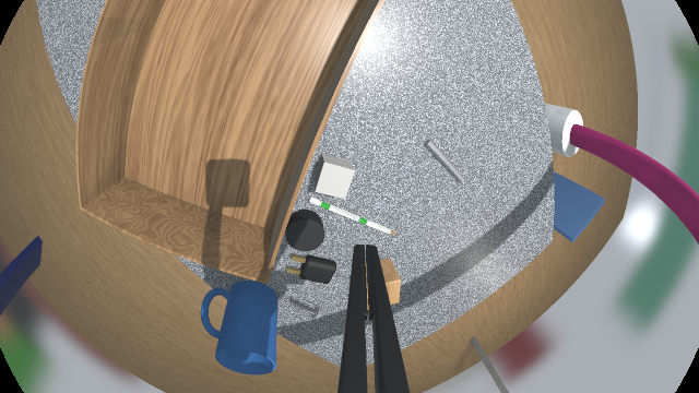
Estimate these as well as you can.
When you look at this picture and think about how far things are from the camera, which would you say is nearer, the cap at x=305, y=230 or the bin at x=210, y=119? the bin
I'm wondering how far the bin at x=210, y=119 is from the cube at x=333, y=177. 14.2 centimeters
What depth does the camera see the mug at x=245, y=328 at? 22.6 centimeters
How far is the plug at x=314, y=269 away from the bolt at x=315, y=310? 9.8 centimeters
